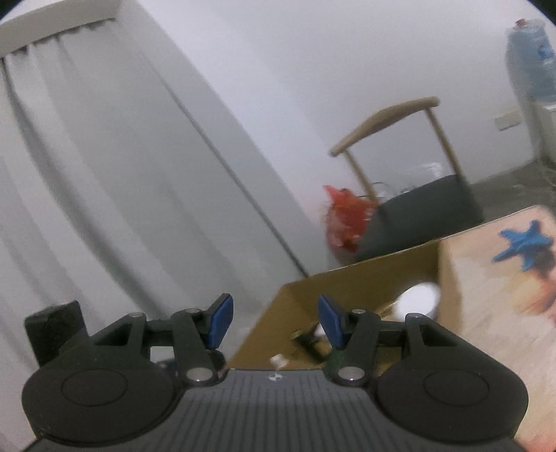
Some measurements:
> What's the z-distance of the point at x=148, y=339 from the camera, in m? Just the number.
0.081
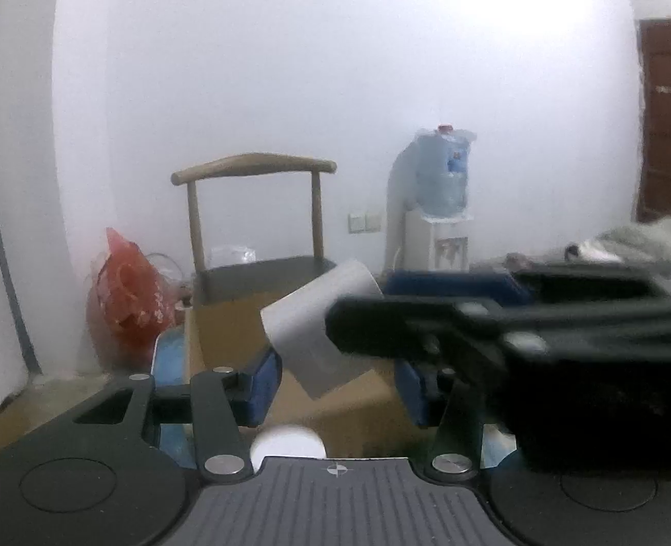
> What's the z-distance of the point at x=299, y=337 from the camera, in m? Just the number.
0.134
